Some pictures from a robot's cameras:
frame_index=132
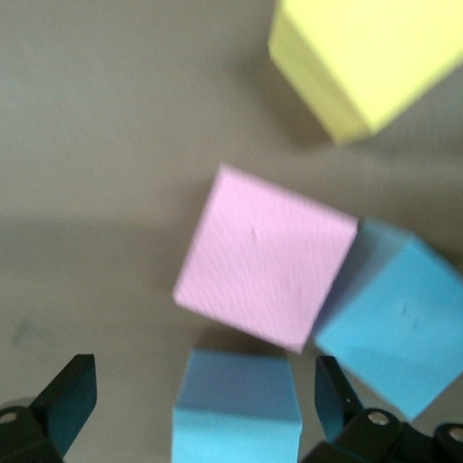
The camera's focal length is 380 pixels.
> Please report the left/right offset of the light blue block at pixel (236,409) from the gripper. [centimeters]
1.4 centimetres to the right
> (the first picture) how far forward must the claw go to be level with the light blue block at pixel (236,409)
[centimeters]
~1.2 centimetres
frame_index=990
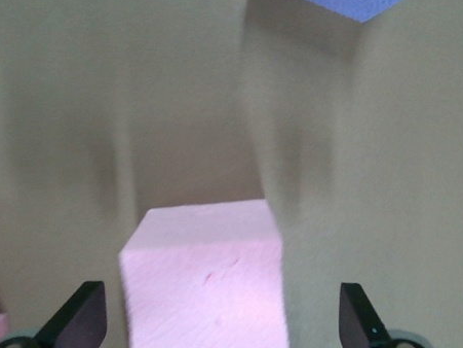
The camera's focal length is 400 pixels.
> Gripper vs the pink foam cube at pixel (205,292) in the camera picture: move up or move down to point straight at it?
up
